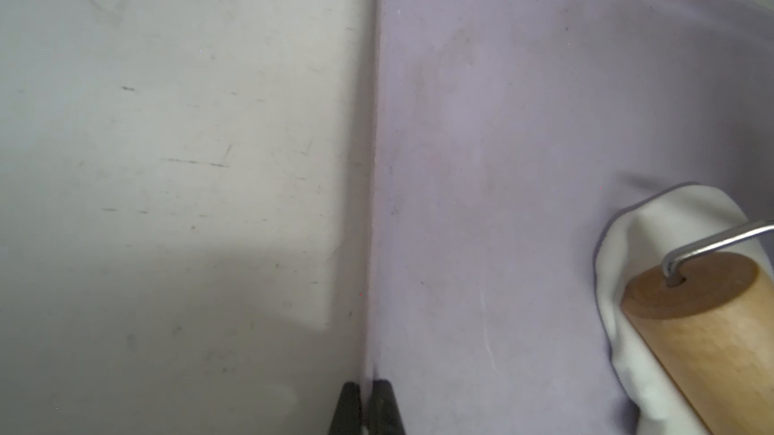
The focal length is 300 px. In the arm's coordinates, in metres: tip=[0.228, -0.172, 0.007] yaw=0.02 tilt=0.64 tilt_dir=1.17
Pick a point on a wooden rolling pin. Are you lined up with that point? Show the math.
Wooden rolling pin: pixel (716, 341)
Spot straight below the gripper: (358, 390)
Error right in the picture ≈ 0.105 m
Error up in the picture ≈ 0.016 m
Picture right, in the arm's axes = (cos(yaw), sin(yaw)) = (cos(0.02), sin(0.02)) = (1.000, 0.020)
Picture up, in the arm's axes = (-sin(yaw), cos(yaw)) = (-0.020, 1.000)
Move = error right × picture right + error up × picture up = 0.105 × (1.000, 0.020) + 0.016 × (-0.020, 1.000) = (0.105, 0.018) m
New position = tip + move = (0.228, -0.172) + (0.105, 0.018) = (0.333, -0.154) m
Distance to move = √(0.105² + 0.018²) = 0.107 m
Lined up (within 0.02 m)? 0.107 ≥ 0.02, so no
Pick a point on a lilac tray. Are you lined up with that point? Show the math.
Lilac tray: pixel (493, 147)
Spot straight below the gripper: (358, 390)
Error right in the picture ≈ 0.054 m
Error up in the picture ≈ 0.080 m
Picture right, in the arm's axes = (cos(yaw), sin(yaw)) = (cos(0.02), sin(0.02)) = (1.000, 0.020)
Picture up, in the arm's axes = (-sin(yaw), cos(yaw)) = (-0.020, 1.000)
Move = error right × picture right + error up × picture up = 0.054 × (1.000, 0.020) + 0.080 × (-0.020, 1.000) = (0.052, 0.081) m
New position = tip + move = (0.228, -0.172) + (0.052, 0.081) = (0.280, -0.091) m
Distance to move = √(0.052² + 0.081²) = 0.096 m
Lined up (within 0.02 m)? 0.096 ≥ 0.02, so no
